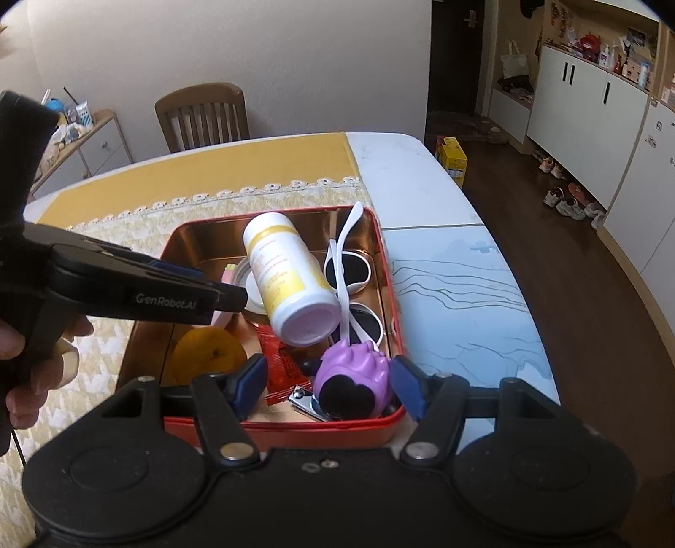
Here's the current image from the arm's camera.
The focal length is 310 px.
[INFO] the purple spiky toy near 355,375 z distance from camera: 17.1 cm.
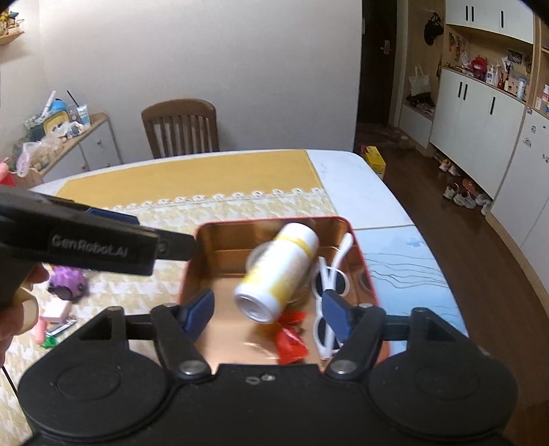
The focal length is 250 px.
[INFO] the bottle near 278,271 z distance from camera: 22.4 cm.
